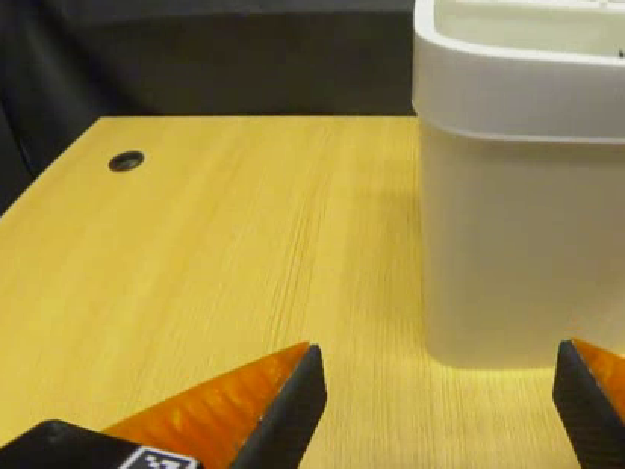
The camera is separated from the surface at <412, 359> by 360mm.
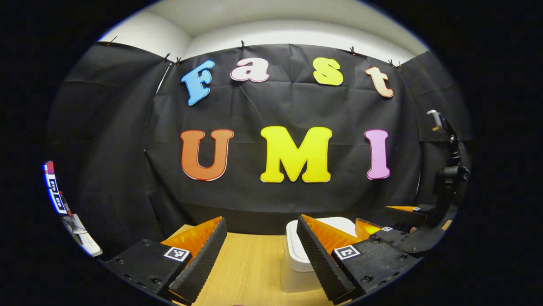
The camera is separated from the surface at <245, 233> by 634mm.
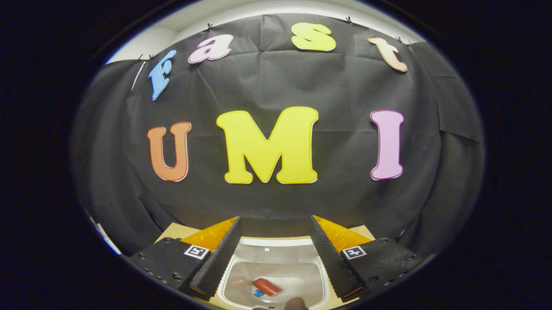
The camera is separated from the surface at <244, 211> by 522mm.
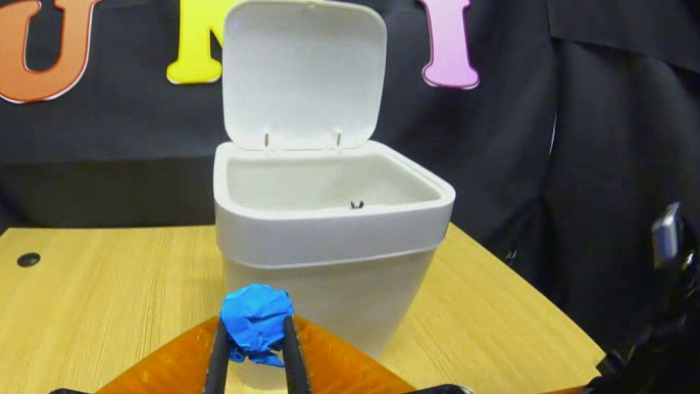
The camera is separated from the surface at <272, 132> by 350mm.
